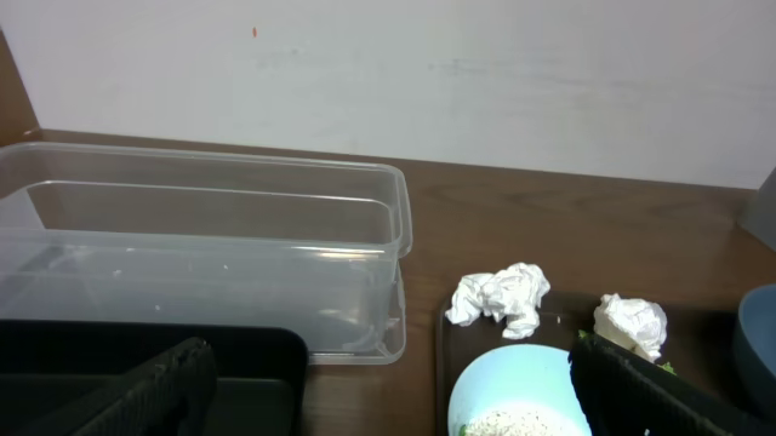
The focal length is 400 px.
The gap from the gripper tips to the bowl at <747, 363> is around 31.0 cm.
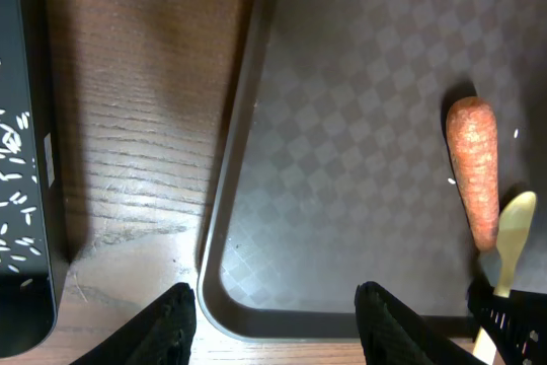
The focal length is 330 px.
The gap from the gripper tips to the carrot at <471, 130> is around 16.2 cm.
